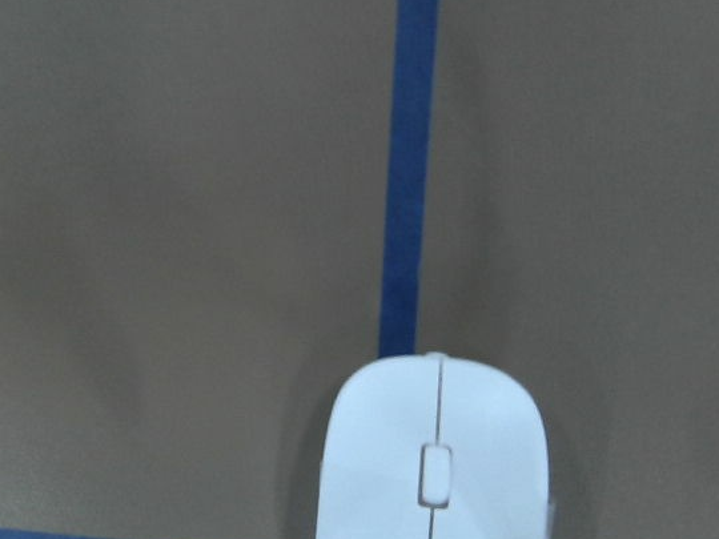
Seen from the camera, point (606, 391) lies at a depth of 17.4 centimetres.
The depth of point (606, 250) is 16.6 centimetres.
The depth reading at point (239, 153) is 16.8 centimetres.
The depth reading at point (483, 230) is 16.7 centimetres.
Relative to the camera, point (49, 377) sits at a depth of 18.4 centimetres.
